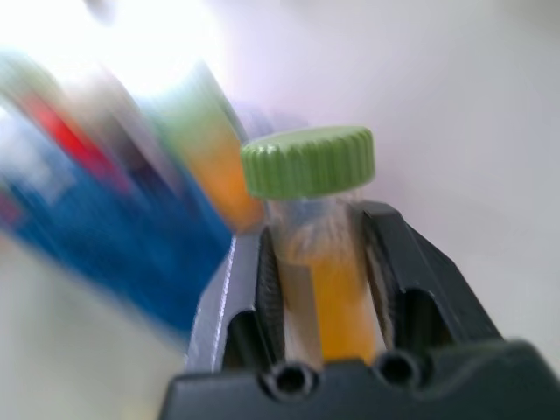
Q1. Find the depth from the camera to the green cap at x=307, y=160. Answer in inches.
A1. 2.8 in

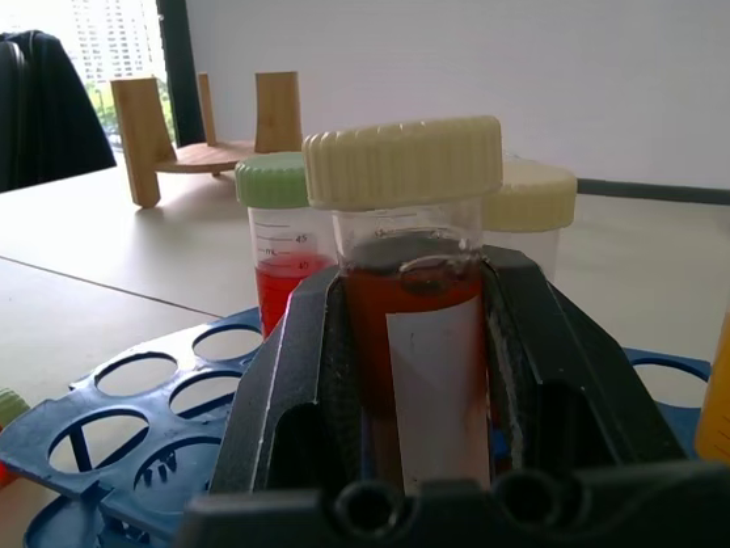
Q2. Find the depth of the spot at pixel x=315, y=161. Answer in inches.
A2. 3.1 in

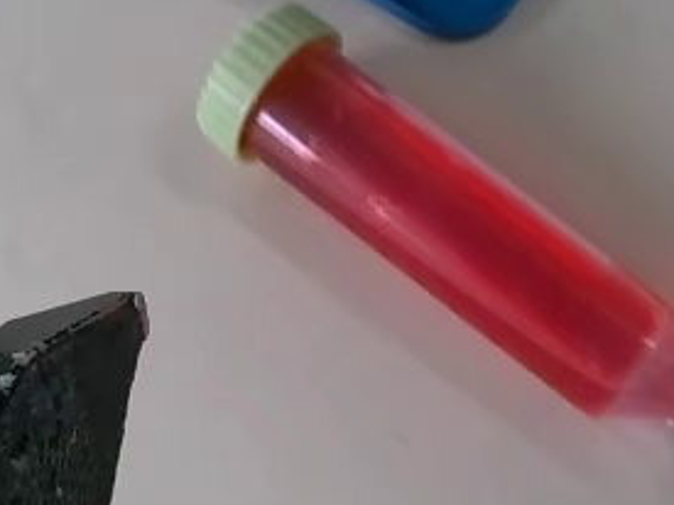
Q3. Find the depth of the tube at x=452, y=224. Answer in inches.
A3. 7.3 in

